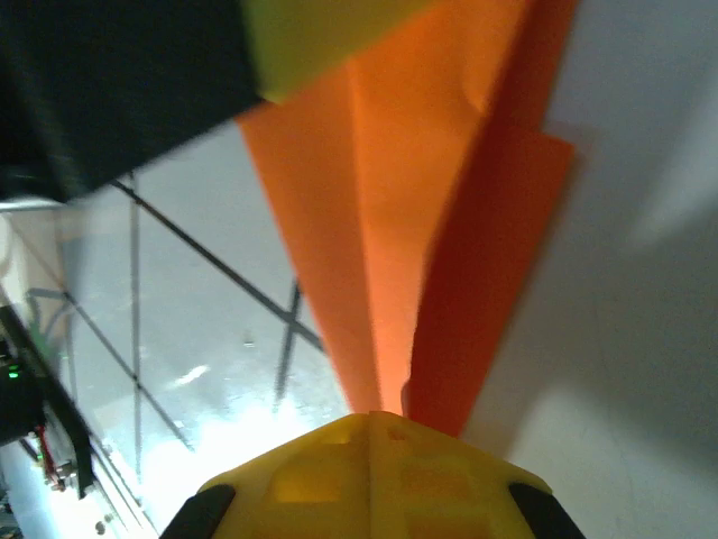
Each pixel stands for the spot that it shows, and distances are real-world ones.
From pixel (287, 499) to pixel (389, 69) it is 7.8 cm.
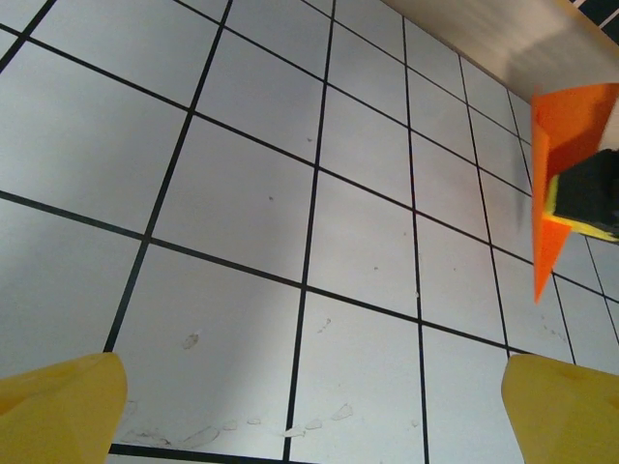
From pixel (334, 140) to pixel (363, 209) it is 6.4 cm.
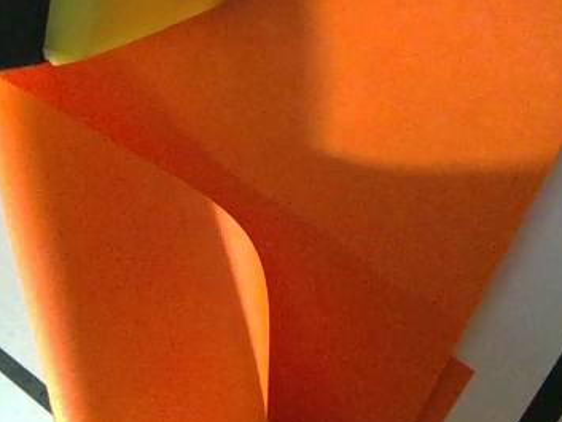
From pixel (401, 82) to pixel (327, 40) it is 1.3 cm.
